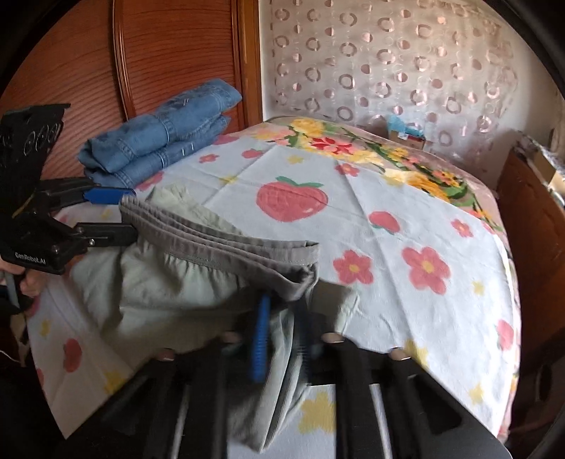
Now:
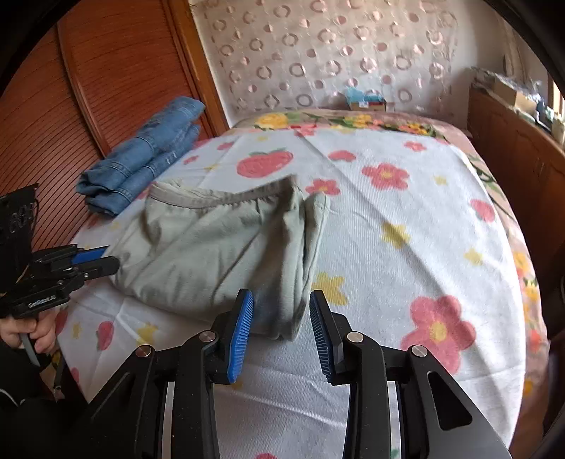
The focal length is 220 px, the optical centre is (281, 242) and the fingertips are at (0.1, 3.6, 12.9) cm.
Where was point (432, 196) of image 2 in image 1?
[465, 310]
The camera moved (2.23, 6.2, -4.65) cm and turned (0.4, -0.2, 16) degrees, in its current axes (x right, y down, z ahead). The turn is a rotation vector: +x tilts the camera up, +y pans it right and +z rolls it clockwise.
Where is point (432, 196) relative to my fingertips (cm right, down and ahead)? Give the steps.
In image 1: (465, 310)
Lens distortion: too large to triangulate
Estimated depth ≈ 18.1 cm
Right of the camera ≈ 15.3 cm
Down from the camera ≈ -4.7 cm
Offset = (right, down, depth) − fingertips = (15.3, -4.7, 18.1) − (0.1, 3.6, 12.9) = (15.2, -8.3, 5.2) cm
Would closing now pinch that exact spot? no
